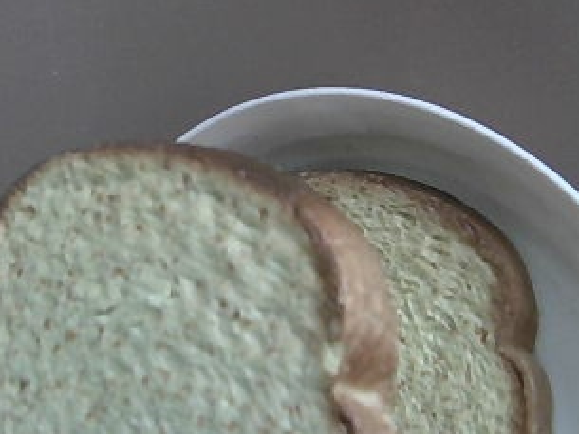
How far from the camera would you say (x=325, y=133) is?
24.9cm

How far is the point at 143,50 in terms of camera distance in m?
0.312

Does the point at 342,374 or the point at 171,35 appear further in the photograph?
the point at 171,35

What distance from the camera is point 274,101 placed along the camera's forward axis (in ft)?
0.809

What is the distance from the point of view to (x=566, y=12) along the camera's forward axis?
0.754 feet

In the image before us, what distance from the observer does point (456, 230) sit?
0.229m

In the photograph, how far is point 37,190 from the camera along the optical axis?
200 millimetres

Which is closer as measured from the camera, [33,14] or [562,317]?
[562,317]

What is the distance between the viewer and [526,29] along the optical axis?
23.6cm

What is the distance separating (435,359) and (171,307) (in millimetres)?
84

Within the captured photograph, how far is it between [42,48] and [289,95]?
14.4 cm

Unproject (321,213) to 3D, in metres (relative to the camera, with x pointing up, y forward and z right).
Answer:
(0.001, 0.160, 0.006)

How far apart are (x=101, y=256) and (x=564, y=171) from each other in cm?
12.2

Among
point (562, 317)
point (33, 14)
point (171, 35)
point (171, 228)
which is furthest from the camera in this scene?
point (33, 14)

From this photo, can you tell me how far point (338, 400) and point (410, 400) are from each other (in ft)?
0.285

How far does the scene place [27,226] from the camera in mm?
201

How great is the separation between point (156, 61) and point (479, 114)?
0.122 meters

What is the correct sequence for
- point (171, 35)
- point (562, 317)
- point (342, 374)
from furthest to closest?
point (171, 35) > point (562, 317) > point (342, 374)

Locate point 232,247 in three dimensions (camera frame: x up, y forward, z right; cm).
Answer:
(-0.6, 16.5, -1.1)

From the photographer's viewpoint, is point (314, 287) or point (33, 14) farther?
point (33, 14)

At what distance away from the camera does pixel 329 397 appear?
152mm

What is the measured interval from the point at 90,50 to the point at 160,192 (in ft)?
0.555

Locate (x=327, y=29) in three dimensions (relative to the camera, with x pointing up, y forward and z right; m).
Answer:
(0.058, 0.270, 0.012)
